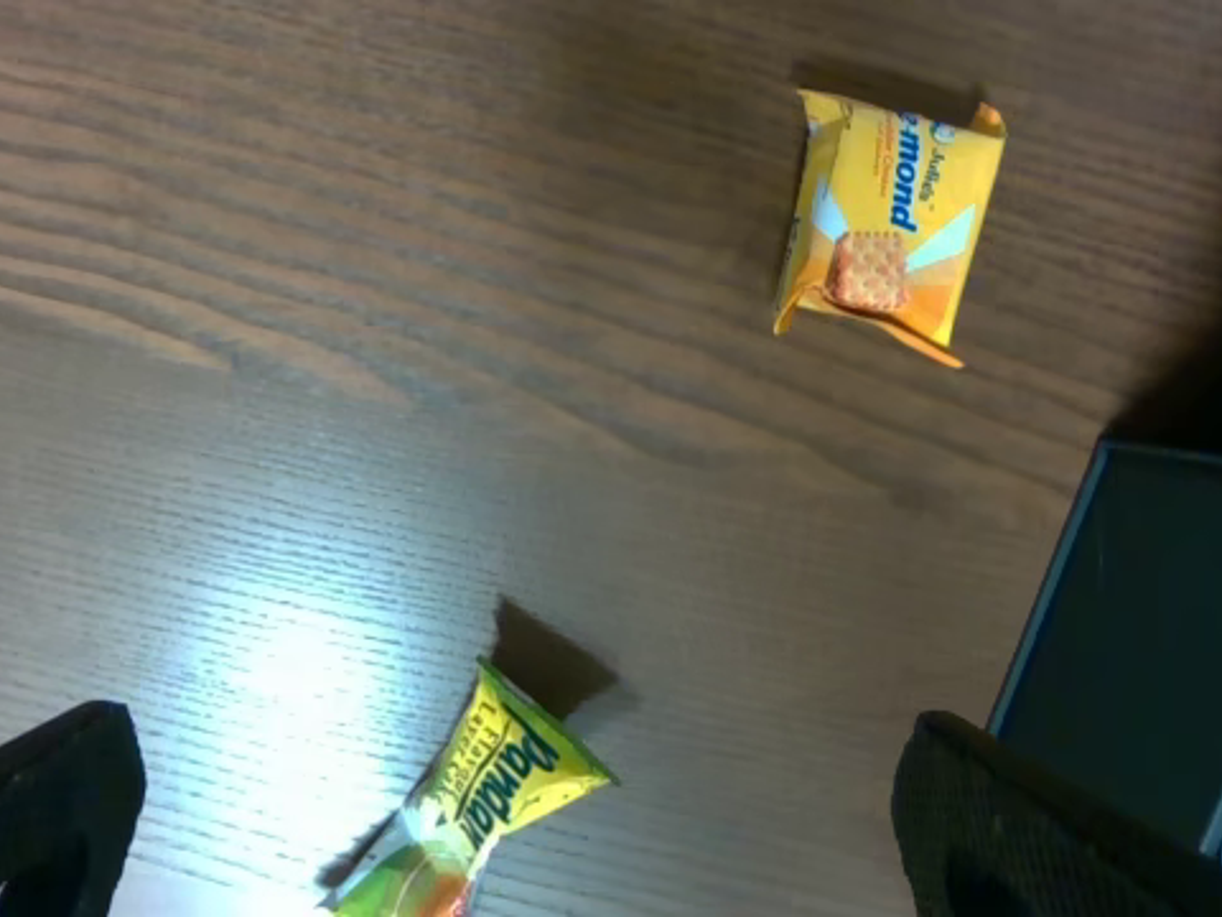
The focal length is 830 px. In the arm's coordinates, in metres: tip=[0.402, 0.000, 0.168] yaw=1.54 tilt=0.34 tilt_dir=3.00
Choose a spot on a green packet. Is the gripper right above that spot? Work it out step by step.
Green packet: at (515, 767)
Going straight down, the gripper lands at: (488, 498)
Offset right in the image ~ 0.008 m
Offset up in the image ~ -0.076 m
Image right, in the arm's axes = (cos(yaw), sin(yaw)) = (cos(1.54), sin(1.54)) = (0.031, 1.000)
Image up, in the arm's axes = (-sin(yaw), cos(yaw)) = (-1.000, 0.031)
Move = offset right * image right + offset up * image up = 0.008 * (0.031, 1.000) + (-0.076) * (-1.000, 0.031) = (0.076, 0.006) m
New position = tip + move = (0.402, 0.000) + (0.076, 0.006) = (0.478, 0.006) m
Distance to move = sqrt(0.076**2 + 0.006**2) = 0.076 m
Lined up (within 0.02 m)? 0.076 >= 0.02, so no
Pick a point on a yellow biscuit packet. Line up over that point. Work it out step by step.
Yellow biscuit packet: at (899, 169)
Going straight down, the gripper lands at: (488, 498)
Offset right in the image ~ 0.115 m
Offset up in the image ~ 0.099 m
Image right, in the arm's axes = (cos(yaw), sin(yaw)) = (cos(1.54), sin(1.54)) = (0.031, 1.000)
Image up, in the arm's axes = (-sin(yaw), cos(yaw)) = (-1.000, 0.031)
Move = offset right * image right + offset up * image up = 0.115 * (0.031, 1.000) + 0.099 * (-1.000, 0.031) = (-0.095, 0.118) m
New position = tip + move = (0.402, 0.000) + (-0.095, 0.118) = (0.307, 0.118) m
Distance to move = sqrt((-0.095)**2 + 0.118**2) = 0.151 m
Already lined up (within 0.02 m)? 0.151 >= 0.02, so no
